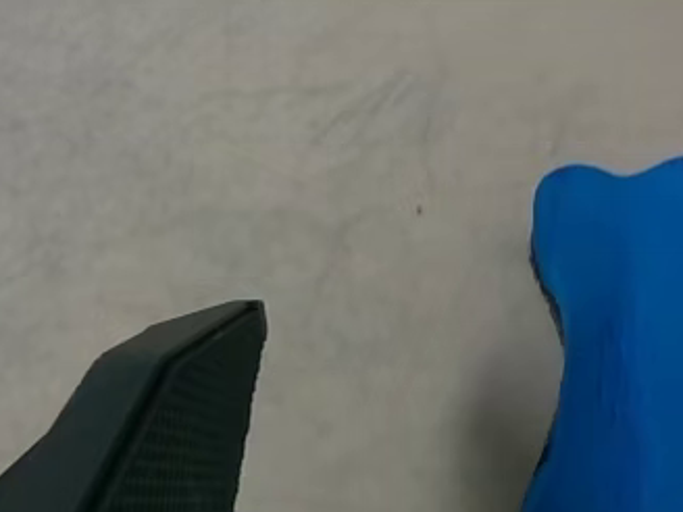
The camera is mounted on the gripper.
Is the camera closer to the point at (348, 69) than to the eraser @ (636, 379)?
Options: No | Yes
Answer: No
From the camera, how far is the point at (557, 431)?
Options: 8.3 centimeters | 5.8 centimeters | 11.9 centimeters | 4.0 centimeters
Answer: 11.9 centimeters
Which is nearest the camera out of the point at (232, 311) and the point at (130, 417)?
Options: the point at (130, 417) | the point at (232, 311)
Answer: the point at (130, 417)
